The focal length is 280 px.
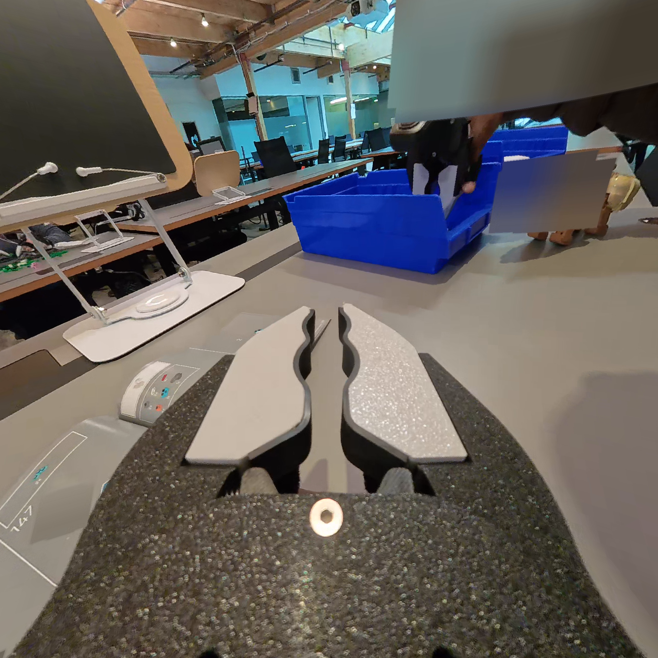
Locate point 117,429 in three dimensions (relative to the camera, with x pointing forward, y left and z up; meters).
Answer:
(0.200, 0.154, -0.073)

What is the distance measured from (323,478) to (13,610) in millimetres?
160

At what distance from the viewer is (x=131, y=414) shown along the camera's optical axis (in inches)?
8.74

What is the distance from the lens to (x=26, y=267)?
4.472ft

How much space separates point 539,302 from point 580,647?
1.055 ft

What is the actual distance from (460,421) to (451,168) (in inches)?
16.49

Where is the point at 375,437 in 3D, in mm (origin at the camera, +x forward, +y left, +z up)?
(68, -11, -27)

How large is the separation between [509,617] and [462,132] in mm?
446

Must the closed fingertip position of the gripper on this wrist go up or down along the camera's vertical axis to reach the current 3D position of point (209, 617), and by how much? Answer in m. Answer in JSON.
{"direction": "down", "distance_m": 0.050}

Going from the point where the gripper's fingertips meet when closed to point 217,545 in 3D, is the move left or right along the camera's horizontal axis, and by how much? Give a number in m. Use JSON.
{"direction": "left", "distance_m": 0.018}

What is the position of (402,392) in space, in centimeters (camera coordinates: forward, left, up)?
(8.0, -2.1, -1.9)

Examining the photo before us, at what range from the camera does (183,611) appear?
0.130 ft

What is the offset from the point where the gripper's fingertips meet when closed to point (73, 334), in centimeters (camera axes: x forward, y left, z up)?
(23.7, 35.2, -1.8)

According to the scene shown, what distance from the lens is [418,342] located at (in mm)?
266

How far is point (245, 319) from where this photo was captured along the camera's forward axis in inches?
13.70

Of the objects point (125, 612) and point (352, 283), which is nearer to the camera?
point (125, 612)

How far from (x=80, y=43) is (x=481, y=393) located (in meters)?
0.612

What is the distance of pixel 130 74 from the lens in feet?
1.285

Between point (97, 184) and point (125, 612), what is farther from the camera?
point (97, 184)

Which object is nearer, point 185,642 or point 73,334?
point 185,642

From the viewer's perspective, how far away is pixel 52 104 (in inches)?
13.06

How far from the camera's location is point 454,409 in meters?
0.075

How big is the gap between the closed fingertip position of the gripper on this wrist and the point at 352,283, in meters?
0.256

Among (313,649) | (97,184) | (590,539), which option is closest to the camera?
(313,649)

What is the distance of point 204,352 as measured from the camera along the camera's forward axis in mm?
271

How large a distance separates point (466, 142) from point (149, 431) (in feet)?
1.467

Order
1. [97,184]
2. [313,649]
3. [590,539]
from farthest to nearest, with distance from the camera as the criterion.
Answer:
[97,184], [590,539], [313,649]
